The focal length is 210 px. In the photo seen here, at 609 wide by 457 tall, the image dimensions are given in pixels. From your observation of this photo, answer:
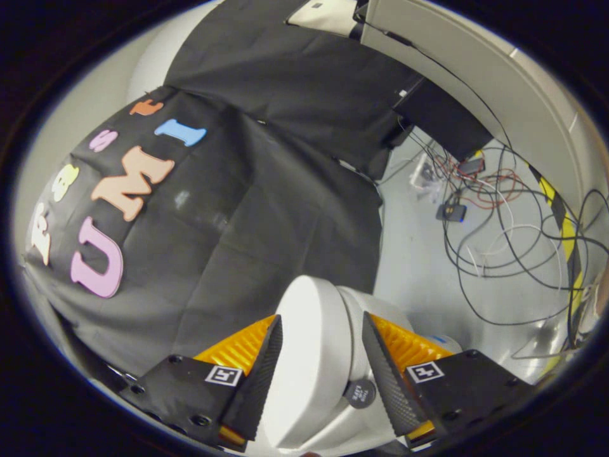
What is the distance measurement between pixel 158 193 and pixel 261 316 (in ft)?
2.063

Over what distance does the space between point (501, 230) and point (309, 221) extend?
0.675 meters

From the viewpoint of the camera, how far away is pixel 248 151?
871 mm

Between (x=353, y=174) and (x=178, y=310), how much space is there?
3.298 ft

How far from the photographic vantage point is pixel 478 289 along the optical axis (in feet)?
1.099

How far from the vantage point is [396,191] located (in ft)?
2.961

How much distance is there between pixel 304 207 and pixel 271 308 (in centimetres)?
47.2

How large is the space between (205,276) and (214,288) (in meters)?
0.053

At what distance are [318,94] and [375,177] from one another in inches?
23.87

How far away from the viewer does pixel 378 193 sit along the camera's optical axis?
1.003m

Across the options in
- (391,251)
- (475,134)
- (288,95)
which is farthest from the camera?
(288,95)

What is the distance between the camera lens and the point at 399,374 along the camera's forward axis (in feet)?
0.183

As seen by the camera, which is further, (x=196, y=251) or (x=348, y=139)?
(x=348, y=139)

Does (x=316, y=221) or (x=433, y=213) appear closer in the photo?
(x=433, y=213)

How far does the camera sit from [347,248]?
2.705 feet

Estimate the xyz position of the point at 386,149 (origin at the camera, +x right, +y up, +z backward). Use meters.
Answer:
(0.460, 0.530, -1.052)

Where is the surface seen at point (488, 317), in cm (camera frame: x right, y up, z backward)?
(39.1, -21.9, -27.2)

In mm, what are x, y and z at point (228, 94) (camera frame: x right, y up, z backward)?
(-457, 865, -878)

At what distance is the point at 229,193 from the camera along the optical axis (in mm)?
758

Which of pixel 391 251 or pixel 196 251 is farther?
pixel 391 251

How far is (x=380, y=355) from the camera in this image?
0.080 meters

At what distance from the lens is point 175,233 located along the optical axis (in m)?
0.617

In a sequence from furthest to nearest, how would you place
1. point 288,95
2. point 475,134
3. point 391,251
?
point 288,95 → point 391,251 → point 475,134
